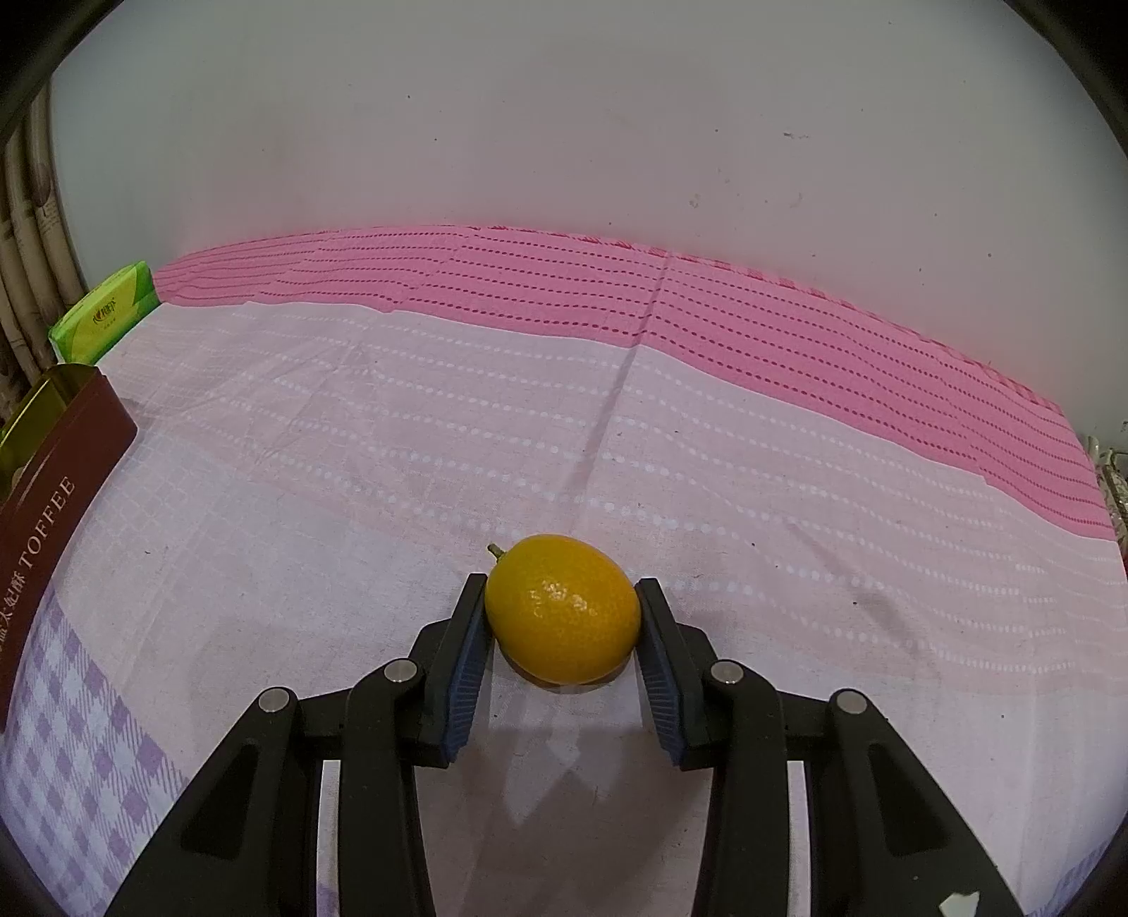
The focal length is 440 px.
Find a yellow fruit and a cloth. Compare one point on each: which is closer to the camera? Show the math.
Yellow fruit: at (562, 606), depth ≈ 9.5 cm
Cloth: at (867, 511), depth ≈ 14.8 cm
Comparison: 9.5 < 14.8
Closer: yellow fruit
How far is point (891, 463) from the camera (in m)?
0.167
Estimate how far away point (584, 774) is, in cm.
9.2
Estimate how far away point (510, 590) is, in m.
0.100
